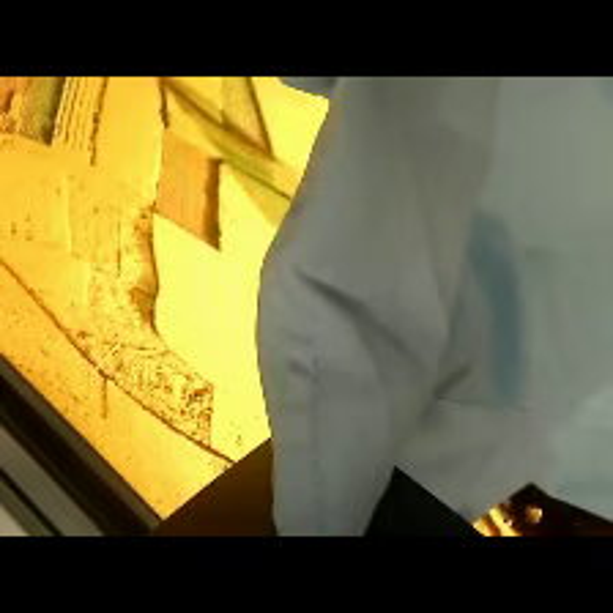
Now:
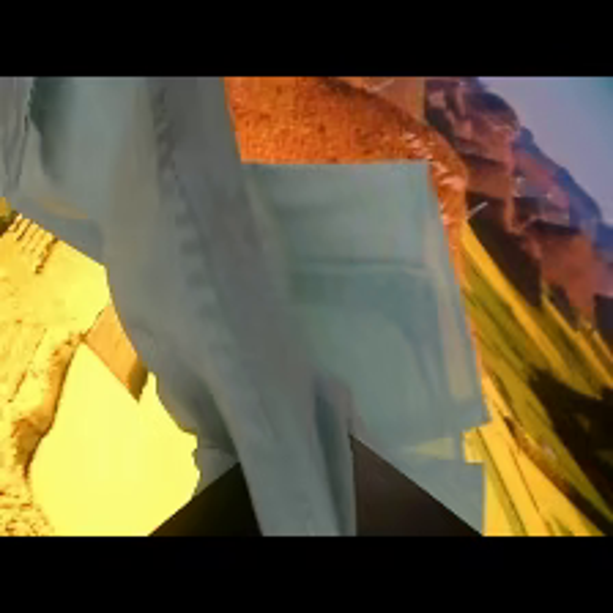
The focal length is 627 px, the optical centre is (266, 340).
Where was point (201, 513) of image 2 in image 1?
on the gripper
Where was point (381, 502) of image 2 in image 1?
on the gripper
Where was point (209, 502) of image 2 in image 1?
on the gripper
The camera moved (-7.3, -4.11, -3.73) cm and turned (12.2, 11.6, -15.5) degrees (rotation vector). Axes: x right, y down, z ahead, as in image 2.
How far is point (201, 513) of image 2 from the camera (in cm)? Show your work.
Match in image 1: it moves with the camera, so can't triangulate
Depth by eye ≈ 11.3 cm
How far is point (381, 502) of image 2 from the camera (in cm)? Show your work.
Match in image 1: it moves with the camera, so can't triangulate
Depth by eye ≈ 11.9 cm
